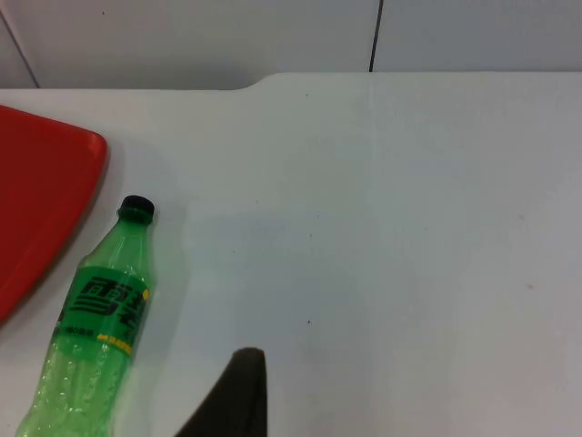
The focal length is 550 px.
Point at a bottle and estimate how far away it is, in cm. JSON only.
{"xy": [95, 319], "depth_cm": 42.4}
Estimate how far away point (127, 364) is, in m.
0.445
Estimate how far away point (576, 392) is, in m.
0.451
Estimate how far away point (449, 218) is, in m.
0.541
